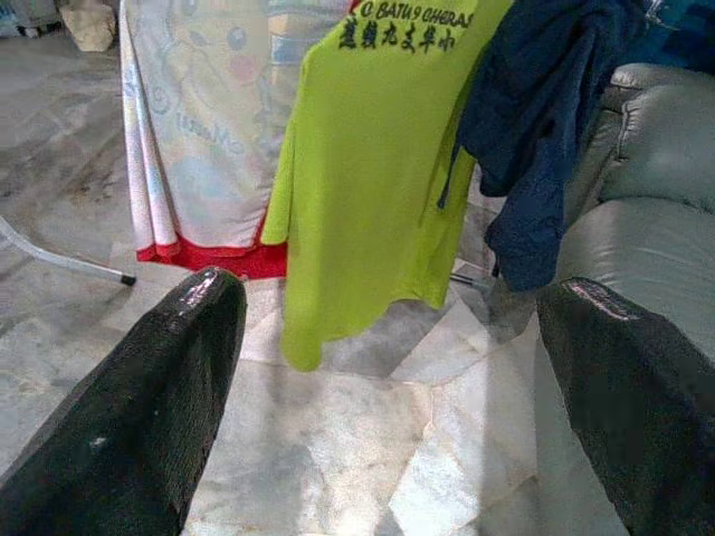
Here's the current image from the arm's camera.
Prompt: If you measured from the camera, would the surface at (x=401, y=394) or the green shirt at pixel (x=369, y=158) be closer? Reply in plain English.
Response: I'd say the green shirt at pixel (x=369, y=158).

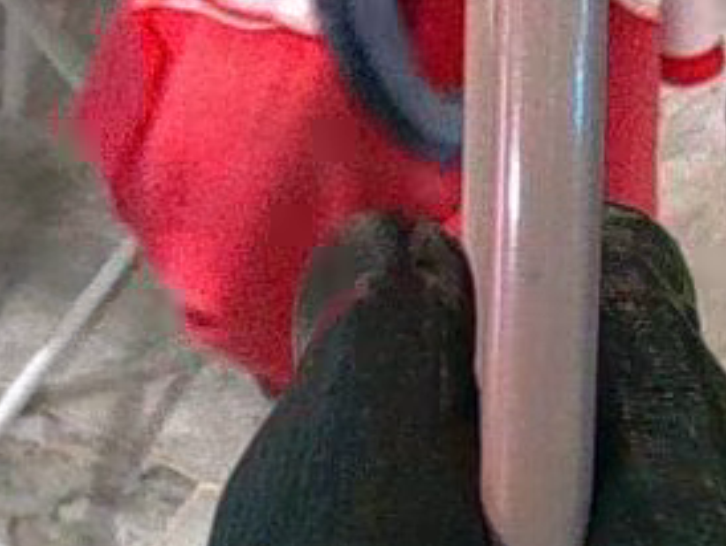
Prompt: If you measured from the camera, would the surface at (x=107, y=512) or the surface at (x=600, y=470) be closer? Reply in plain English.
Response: I'd say the surface at (x=600, y=470).

